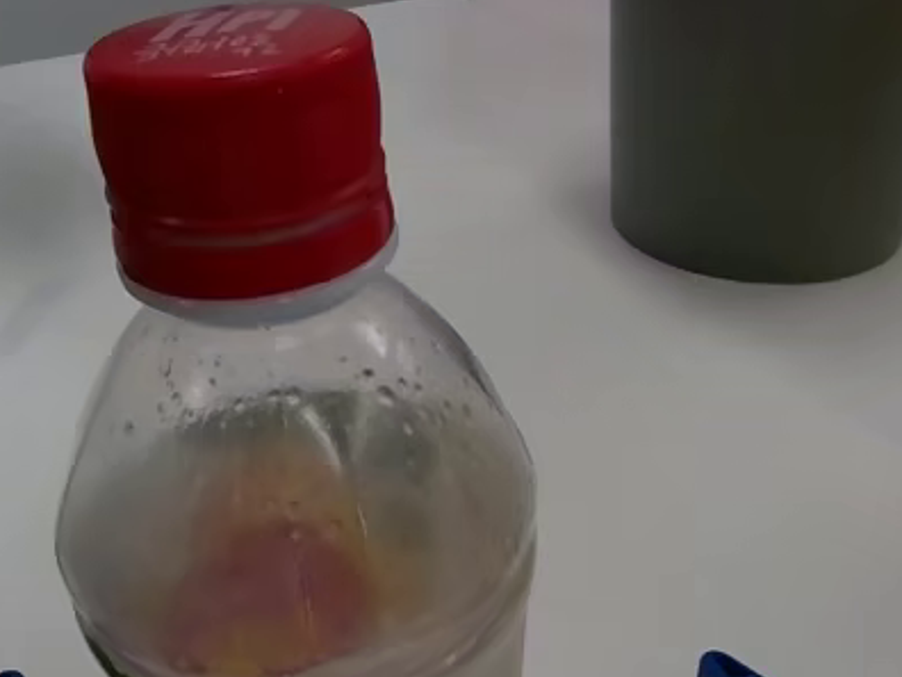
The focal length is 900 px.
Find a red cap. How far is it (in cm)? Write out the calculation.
Pixel: (258, 147)
Opposite edges: (104, 169), (379, 133)
Size in pixels = sqrt((379 - 104)^2 + (169 - 133)^2) = 277 px
Physical size ≈ 2.8 cm
Depth = focal length * physical size / size in pixels = 900 * 2.8 / 277 = 9.1 cm
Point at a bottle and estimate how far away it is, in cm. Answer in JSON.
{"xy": [297, 543], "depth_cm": 9.9}
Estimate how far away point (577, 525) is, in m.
0.321
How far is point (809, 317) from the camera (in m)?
0.425
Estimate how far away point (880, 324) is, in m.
0.416
